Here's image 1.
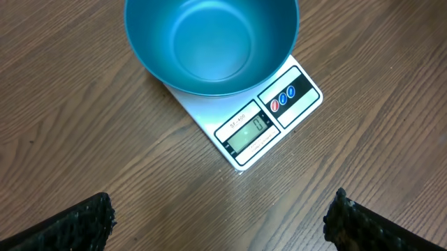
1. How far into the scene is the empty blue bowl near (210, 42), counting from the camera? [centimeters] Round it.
28cm
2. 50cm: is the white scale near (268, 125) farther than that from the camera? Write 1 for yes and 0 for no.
0
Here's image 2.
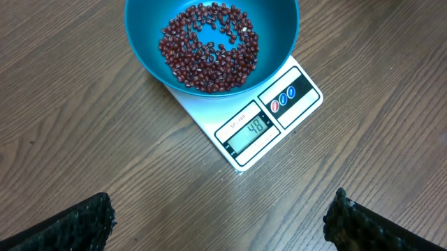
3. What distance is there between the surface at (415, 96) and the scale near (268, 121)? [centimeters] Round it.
22cm
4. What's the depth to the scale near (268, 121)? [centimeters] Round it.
29cm
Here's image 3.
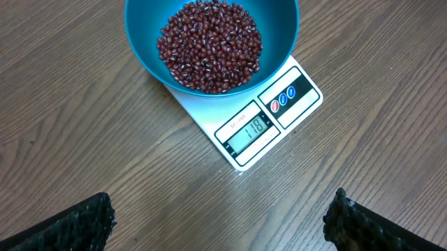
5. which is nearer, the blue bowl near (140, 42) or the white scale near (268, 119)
the blue bowl
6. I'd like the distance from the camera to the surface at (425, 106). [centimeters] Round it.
32cm
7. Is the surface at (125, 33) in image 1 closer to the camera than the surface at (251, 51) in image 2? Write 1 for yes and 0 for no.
0
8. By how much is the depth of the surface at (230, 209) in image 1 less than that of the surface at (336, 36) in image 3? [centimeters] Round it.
4cm
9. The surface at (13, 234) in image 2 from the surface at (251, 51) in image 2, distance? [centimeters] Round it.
36cm
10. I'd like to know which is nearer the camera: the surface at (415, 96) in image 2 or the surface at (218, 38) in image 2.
the surface at (218, 38) in image 2
